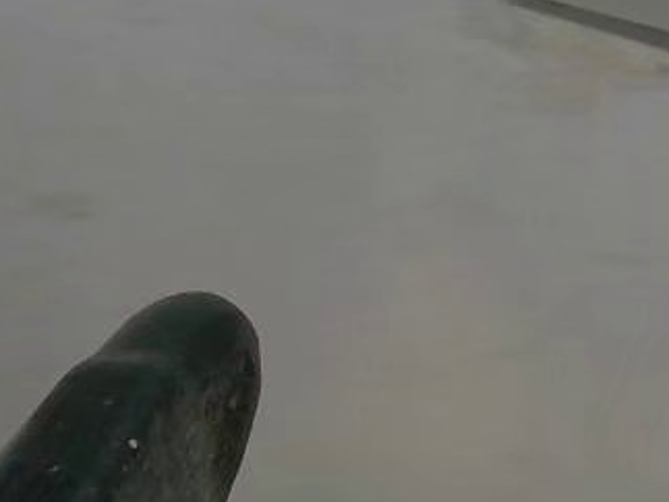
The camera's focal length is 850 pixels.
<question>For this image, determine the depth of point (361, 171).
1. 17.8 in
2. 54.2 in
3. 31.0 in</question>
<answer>1</answer>
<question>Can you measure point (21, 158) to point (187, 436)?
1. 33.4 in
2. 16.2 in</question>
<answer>2</answer>
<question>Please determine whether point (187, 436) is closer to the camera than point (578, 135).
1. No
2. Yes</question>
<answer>2</answer>
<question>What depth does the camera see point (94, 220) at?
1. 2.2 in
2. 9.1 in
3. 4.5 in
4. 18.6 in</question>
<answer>4</answer>
